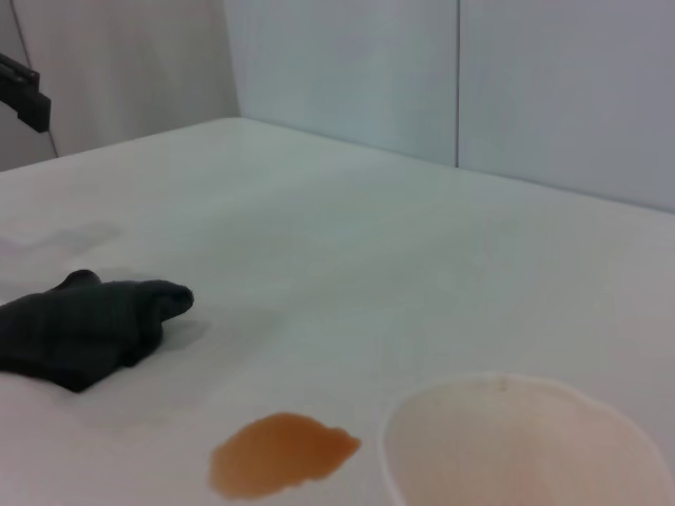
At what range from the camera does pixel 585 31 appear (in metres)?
0.471

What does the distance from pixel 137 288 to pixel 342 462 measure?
0.150 metres

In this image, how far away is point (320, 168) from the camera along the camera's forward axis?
0.637 meters

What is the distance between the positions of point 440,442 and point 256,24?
625 mm

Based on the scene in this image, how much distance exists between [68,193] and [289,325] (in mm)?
353

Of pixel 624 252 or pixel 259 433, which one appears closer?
pixel 259 433

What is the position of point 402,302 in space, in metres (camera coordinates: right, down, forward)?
(0.035, 0.029, 0.387)

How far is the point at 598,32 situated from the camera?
18.28 inches

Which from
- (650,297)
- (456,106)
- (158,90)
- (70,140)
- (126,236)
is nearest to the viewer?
(650,297)

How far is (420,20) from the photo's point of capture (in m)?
0.580

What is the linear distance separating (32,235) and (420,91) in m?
0.365

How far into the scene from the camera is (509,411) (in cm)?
29.0

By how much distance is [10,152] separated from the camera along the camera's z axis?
5.612 feet

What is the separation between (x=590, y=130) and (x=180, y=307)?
0.337m

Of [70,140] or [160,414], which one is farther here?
[70,140]

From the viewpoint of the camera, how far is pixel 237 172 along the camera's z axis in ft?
2.119

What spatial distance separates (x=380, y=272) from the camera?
1.391 ft

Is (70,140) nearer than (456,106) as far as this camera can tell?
No

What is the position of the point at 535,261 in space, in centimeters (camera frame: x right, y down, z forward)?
(12.6, 0.5, 42.3)

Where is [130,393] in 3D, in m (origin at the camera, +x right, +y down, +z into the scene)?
(-0.107, 0.070, 0.322)

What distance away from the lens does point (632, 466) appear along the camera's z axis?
255 mm

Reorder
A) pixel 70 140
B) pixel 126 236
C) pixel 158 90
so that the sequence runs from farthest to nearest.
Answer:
pixel 70 140 > pixel 158 90 > pixel 126 236

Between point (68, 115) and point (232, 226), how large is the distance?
4.797 feet
